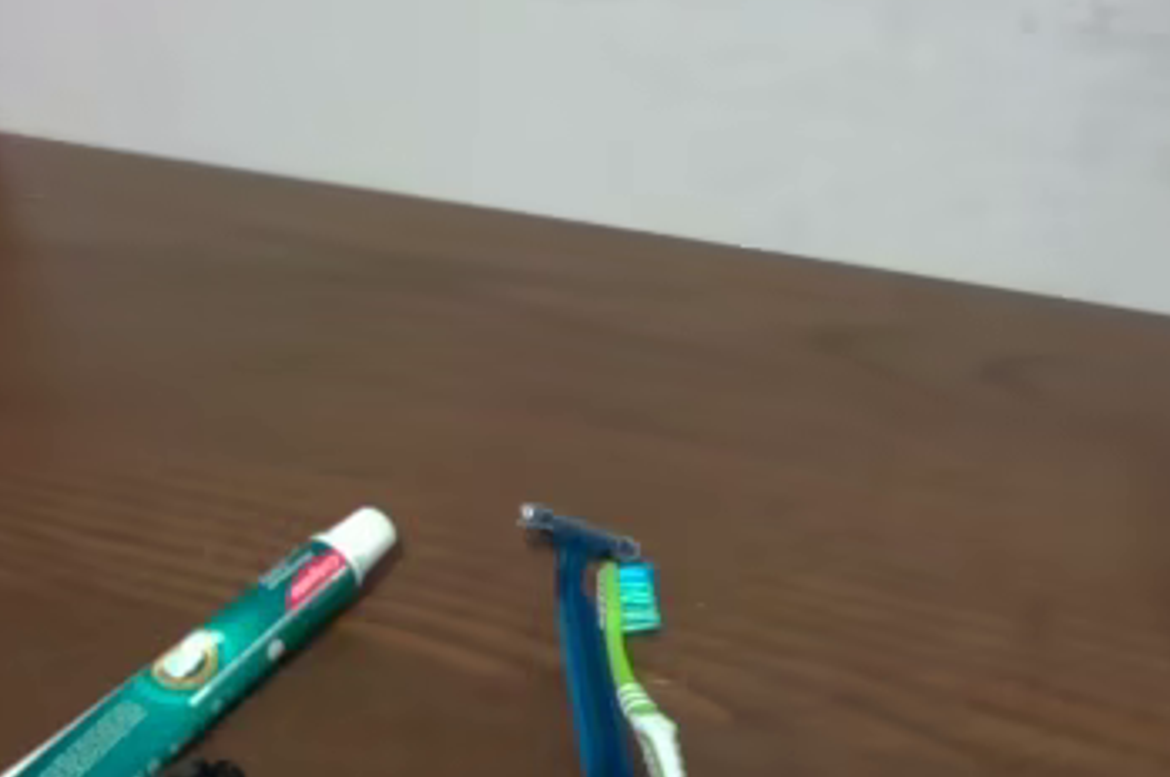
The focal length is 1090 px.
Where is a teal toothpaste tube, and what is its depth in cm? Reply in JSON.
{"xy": [112, 751], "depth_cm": 27.5}
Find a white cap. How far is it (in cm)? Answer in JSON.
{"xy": [363, 537], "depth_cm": 34.6}
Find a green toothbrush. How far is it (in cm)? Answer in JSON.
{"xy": [625, 577], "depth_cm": 35.9}
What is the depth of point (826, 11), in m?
0.547
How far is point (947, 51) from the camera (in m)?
0.548
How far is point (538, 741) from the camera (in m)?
0.311
